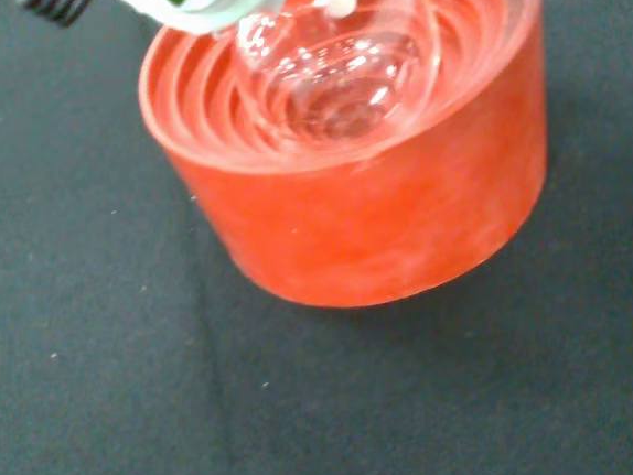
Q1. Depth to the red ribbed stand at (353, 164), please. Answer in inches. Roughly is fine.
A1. 5 in

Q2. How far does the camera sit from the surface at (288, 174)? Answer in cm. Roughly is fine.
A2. 13 cm

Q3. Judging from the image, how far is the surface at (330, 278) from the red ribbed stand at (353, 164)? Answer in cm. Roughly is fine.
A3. 4 cm

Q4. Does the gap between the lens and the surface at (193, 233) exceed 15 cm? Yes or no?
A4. Yes

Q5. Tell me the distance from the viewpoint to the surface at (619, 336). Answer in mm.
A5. 143 mm

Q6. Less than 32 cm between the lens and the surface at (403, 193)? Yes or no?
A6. Yes

